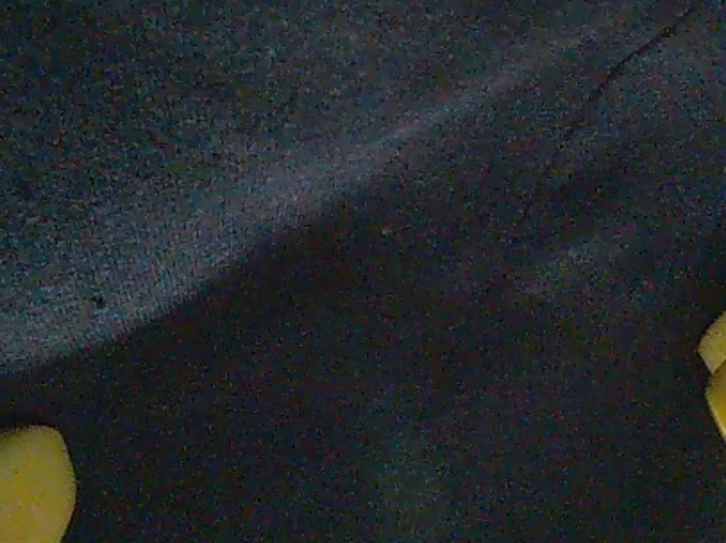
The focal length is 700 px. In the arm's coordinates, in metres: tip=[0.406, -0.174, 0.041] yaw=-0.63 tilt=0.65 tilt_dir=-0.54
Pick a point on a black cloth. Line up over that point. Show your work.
Black cloth: at (354, 138)
Where the gripper would land: (275, 340)
Offset right in the picture ≈ 0.017 m
Offset up in the picture ≈ 0.034 m
Picture right, in the arm's axes = (cos(yaw), sin(yaw)) = (cos(-0.63), sin(-0.63)) = (0.808, -0.589)
Picture up, in the arm's axes = (-sin(yaw), cos(yaw)) = (0.589, 0.808)
Move = offset right * picture right + offset up * picture up = 0.017 * (0.808, -0.589) + 0.034 * (0.589, 0.808) = (0.034, 0.017) m
Target = tip + move = (0.406, -0.174) + (0.034, 0.017) = (0.440, -0.157) m
Distance to move = sqrt(0.034^2 + 0.017^2) = 0.038 m
Already lined up (within 0.02 m)? 0.038 >= 0.02, so no
